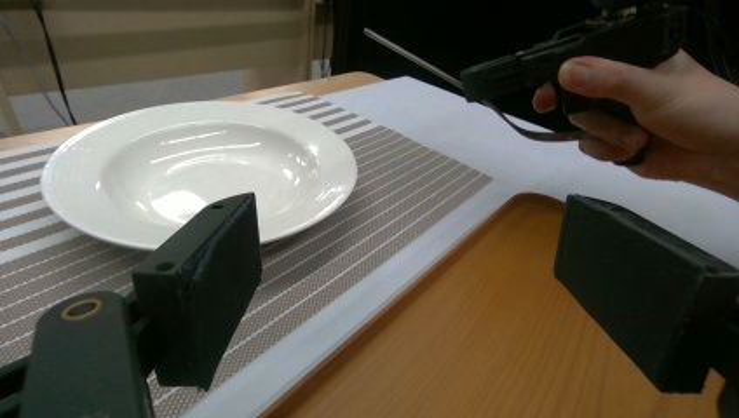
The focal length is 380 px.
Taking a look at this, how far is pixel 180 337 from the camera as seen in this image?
66 mm

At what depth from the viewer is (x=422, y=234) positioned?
0.992 ft

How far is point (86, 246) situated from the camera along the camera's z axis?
9.48 inches

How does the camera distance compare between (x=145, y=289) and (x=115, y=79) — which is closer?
(x=145, y=289)

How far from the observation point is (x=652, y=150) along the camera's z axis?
0.279 metres

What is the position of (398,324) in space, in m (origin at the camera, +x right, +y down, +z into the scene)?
(0.017, 0.068, 0.221)

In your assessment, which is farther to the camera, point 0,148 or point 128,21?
point 128,21

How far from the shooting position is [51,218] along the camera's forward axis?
25.6cm

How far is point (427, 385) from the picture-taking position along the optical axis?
0.635 feet

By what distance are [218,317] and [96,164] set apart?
259mm

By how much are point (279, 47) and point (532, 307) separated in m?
1.807

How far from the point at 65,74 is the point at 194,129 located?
4.011 ft

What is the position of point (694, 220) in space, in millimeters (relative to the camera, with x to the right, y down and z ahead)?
(324, 11, 374)

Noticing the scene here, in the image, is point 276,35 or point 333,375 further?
point 276,35

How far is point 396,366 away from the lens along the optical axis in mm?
200

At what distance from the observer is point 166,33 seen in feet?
4.496

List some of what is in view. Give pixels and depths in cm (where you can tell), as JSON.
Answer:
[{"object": "plate", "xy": [196, 166], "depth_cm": 32.0}, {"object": "metal handle", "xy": [410, 58]}]

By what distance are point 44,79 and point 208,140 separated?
122.5cm
